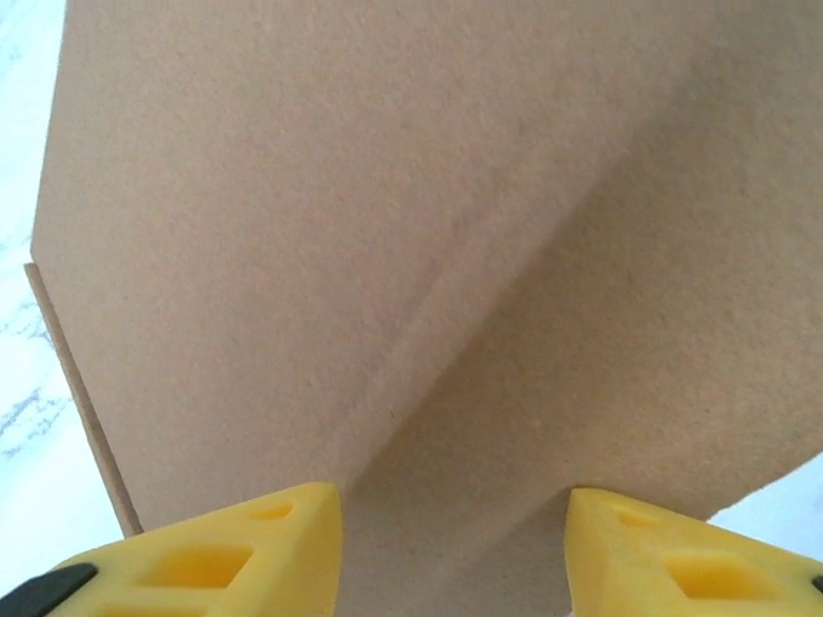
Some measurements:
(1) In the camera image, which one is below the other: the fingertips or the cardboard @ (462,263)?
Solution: the fingertips
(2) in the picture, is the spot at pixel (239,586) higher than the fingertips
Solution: no
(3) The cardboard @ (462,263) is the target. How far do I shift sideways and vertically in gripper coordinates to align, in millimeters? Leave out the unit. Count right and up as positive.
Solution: (1, 41)
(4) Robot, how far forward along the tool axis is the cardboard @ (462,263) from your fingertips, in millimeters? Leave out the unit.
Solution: 11
